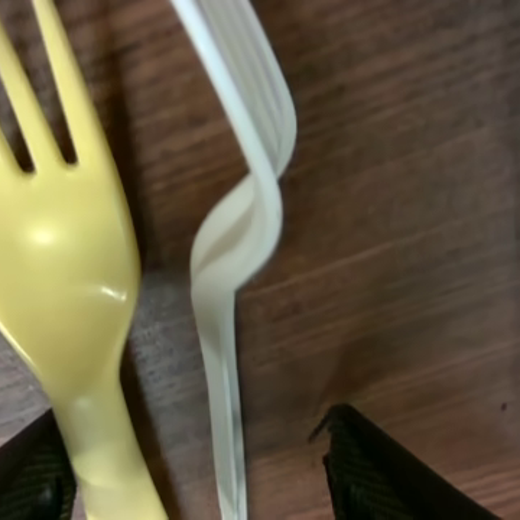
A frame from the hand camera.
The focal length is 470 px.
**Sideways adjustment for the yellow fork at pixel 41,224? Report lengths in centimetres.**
left: 2.2 centimetres

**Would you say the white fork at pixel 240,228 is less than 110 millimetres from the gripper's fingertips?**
yes

